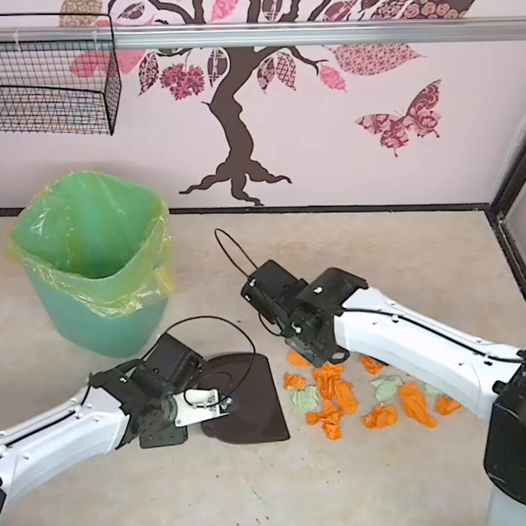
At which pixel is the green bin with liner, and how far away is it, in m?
(95, 250), 1.075 m
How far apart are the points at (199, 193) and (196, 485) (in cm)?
63.4
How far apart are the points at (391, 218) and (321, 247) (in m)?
0.185
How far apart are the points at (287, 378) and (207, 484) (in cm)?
22.7
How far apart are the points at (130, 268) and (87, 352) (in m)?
0.269
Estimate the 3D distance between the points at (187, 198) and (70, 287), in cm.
50.0
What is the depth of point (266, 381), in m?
0.977
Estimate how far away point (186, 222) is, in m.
1.239
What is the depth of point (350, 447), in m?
0.895
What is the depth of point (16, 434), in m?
0.502
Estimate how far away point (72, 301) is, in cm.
82.3
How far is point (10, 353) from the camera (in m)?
1.009
